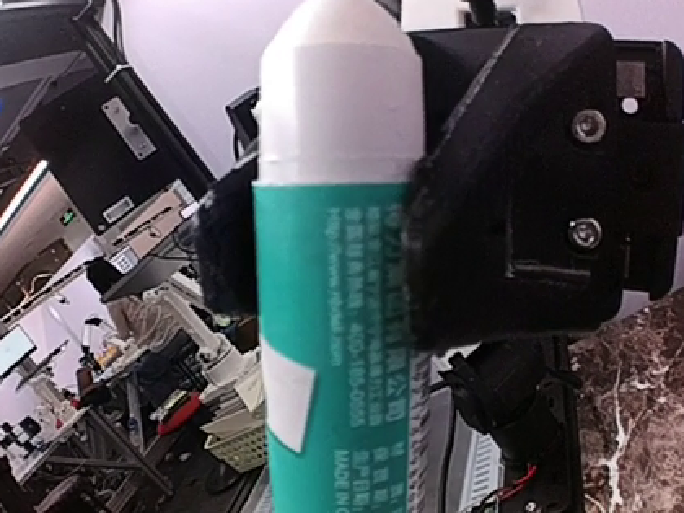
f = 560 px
farther one between the spot at pixel (176, 181) and the spot at pixel (591, 155) = spot at pixel (176, 181)
the spot at pixel (666, 378) camera distance (meters) = 0.469
camera distance difference the spot at pixel (101, 4) vs the spot at pixel (321, 399) (meters) = 0.594
sensor-to-spot at pixel (202, 248) distance (meters) = 0.069
range the spot at pixel (202, 248) to the spot at pixel (101, 4) (meters) = 0.747
estimated depth of the spot at pixel (538, 214) (meters) = 0.104
range the spot at pixel (666, 378) to the spot at pixel (321, 399) (meters) = 0.523
